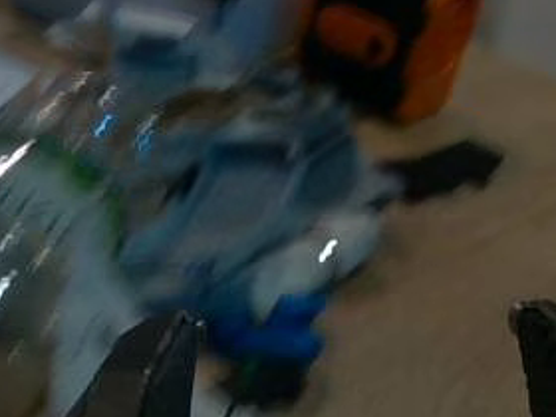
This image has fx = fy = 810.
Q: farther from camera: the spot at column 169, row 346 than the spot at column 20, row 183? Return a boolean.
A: False
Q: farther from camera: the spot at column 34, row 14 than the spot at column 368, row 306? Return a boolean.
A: True
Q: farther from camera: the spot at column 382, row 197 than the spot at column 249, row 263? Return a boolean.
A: True
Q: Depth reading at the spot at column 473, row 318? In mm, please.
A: 304 mm
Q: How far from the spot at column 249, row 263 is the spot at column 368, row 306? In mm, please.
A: 49 mm
